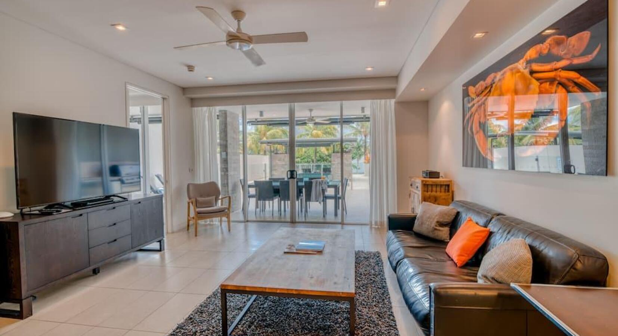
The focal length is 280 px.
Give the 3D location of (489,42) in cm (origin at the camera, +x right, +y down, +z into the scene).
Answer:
(167, -116, 256)

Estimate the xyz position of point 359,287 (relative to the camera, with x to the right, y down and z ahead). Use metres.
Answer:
(0.52, 1.22, 2.81)

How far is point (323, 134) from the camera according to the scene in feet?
18.6

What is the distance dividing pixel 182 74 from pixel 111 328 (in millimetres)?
3789

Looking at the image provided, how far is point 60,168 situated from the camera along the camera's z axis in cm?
285

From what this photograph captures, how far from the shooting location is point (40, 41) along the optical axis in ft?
9.73

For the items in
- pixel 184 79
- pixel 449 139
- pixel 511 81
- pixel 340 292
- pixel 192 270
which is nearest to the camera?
pixel 340 292

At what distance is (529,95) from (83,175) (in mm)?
4391

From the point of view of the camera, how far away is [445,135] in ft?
13.9

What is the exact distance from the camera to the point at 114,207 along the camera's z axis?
331 centimetres

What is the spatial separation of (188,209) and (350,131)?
136 inches

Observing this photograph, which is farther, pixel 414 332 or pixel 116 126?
pixel 116 126

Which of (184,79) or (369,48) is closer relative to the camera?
(369,48)

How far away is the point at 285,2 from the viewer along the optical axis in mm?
2531

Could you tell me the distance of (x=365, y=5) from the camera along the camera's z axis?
2.59m

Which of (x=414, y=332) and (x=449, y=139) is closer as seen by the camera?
(x=414, y=332)

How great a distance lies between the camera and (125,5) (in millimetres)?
2533

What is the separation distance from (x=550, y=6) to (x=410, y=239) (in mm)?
2300

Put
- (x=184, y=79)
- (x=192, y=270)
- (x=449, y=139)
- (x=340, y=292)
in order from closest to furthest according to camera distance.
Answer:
(x=340, y=292), (x=192, y=270), (x=449, y=139), (x=184, y=79)

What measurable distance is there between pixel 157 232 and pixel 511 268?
4193mm

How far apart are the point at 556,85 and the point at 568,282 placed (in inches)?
49.6

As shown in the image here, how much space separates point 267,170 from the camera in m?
5.88

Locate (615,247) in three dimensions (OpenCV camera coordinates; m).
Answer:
(1.71, 0.45, 1.54)
